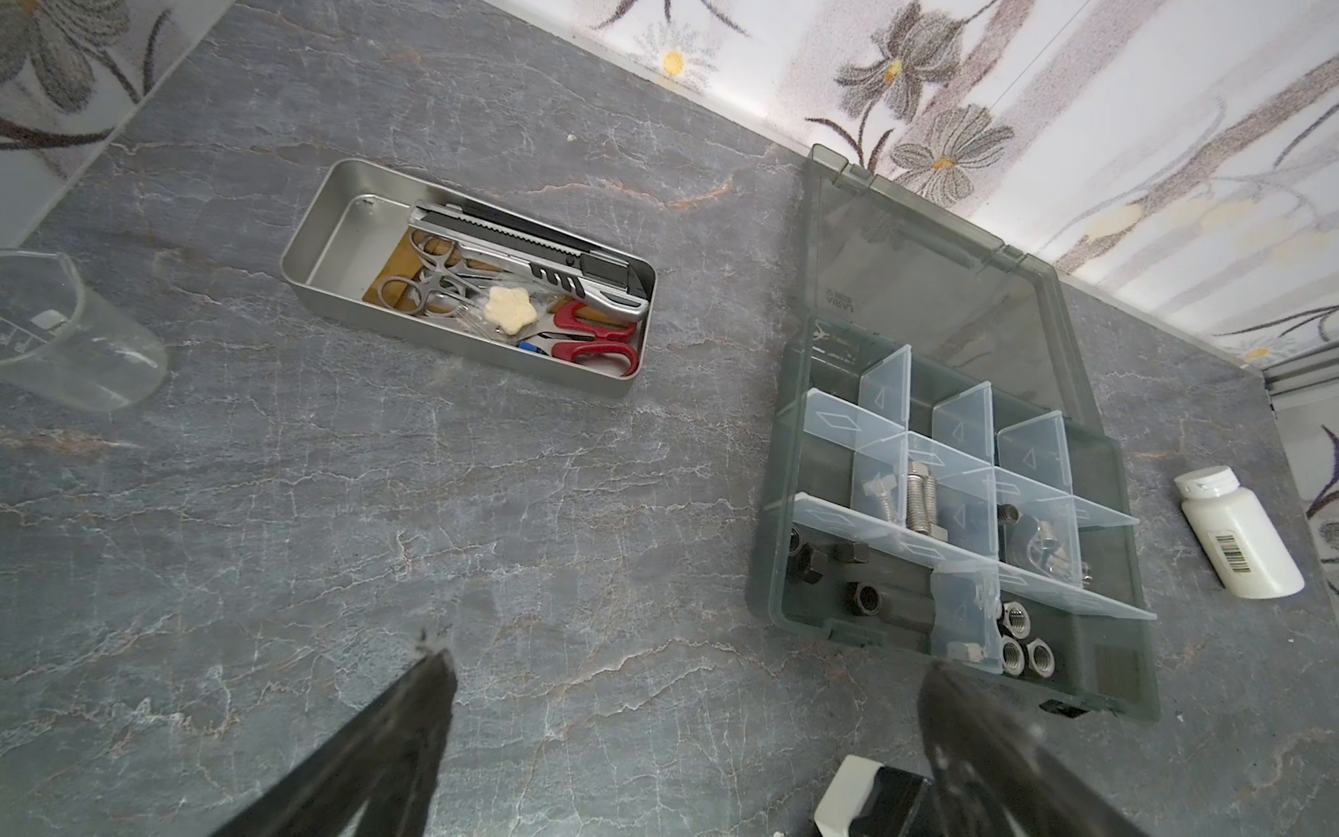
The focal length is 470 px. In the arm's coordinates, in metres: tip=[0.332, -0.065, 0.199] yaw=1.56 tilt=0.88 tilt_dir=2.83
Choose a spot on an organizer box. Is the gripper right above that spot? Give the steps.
Organizer box: pixel (934, 310)
Where the gripper would land: (568, 628)
Gap right in the image: about 0.307 m
Gap up in the image: about 0.245 m
Image right, in the arm's axes = (cos(yaw), sin(yaw)) = (cos(1.56), sin(1.56)) = (0.011, 1.000)
Image up, in the arm's axes = (-sin(yaw), cos(yaw)) = (-1.000, 0.011)
Move = gap right * image right + gap up * image up = 0.307 * (0.011, 1.000) + 0.245 * (-1.000, 0.011) = (-0.242, 0.310) m
Goal = tip + move = (0.332, -0.065) + (-0.242, 0.310) = (0.090, 0.245) m
Distance to move = sqrt((-0.242)^2 + 0.310^2) = 0.393 m
Lined up (within 0.02 m)? 0.393 >= 0.02, so no
